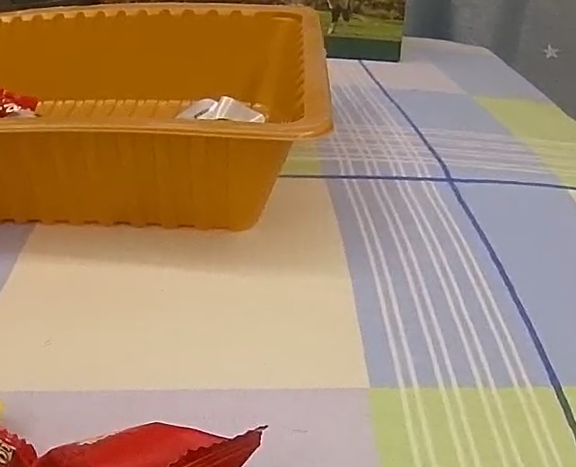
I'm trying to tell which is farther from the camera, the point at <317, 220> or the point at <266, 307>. the point at <317, 220>
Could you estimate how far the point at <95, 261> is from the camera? 287 millimeters
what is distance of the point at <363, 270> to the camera 292 millimeters
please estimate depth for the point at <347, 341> 247 millimeters
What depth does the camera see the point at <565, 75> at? 833 millimeters
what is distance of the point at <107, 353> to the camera 233 millimeters
